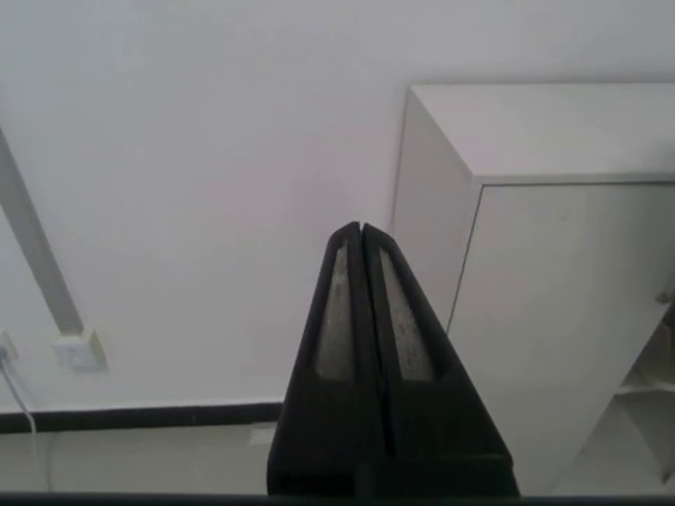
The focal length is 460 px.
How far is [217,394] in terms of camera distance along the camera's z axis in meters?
0.867

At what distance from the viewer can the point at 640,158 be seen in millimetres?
378

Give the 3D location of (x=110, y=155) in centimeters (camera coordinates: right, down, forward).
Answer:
(-29.0, -12.4, 57.5)

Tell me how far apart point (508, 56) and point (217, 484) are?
2.731ft

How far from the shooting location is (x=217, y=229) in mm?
652

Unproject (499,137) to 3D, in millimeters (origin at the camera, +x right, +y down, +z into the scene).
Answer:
(140, -100, 400)

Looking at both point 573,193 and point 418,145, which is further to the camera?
point 418,145

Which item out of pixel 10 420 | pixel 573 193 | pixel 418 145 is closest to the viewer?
pixel 573 193

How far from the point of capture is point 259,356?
2.672 ft

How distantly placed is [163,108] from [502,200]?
1.344ft

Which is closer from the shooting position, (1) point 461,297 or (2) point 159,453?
(1) point 461,297

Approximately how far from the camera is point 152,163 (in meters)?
0.586

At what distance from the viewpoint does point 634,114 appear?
18.21 inches

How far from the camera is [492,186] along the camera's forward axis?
34.8cm

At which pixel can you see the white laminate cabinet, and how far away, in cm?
(578, 120), 44.2 cm

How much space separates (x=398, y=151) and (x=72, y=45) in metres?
0.401

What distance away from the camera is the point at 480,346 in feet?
1.481

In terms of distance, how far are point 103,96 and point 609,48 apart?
60.8 centimetres
